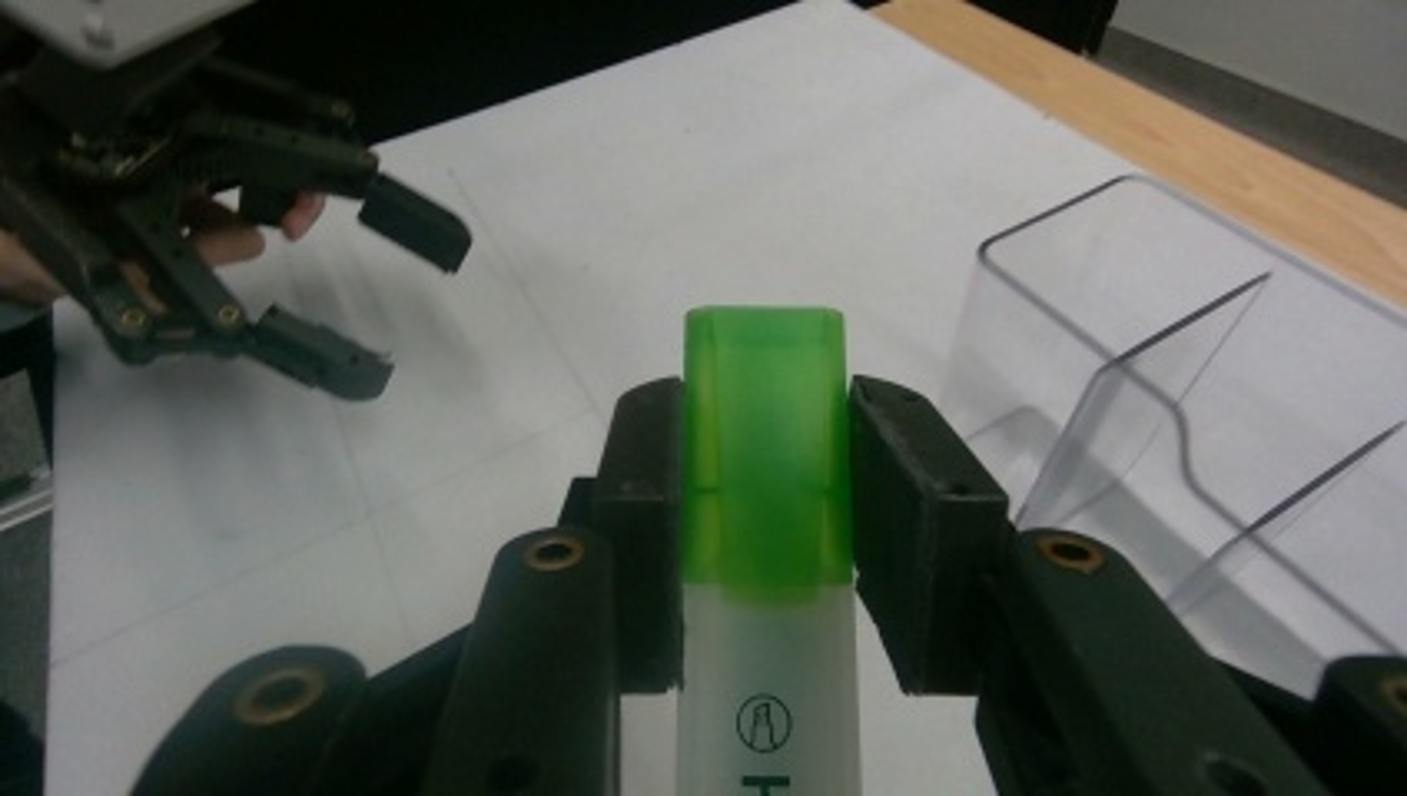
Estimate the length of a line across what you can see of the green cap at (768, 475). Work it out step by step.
Physical size ~ 3.4 cm
Edge pixels: (768, 310), (768, 592)
Size in pixels = 592 - 310 = 282 px
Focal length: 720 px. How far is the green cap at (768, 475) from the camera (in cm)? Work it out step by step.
Distance from the camera = focal length * physical size / size in pixels = 720 * 3.4 / 282 = 8.7 cm
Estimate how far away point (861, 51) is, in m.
0.448
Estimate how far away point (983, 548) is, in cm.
7.1
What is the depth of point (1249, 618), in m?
0.215
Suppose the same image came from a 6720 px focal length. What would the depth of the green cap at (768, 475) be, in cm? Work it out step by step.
Distance from the camera = focal length * physical size / size in pixels = 6720 * 3.4 / 282 = 81.0 cm
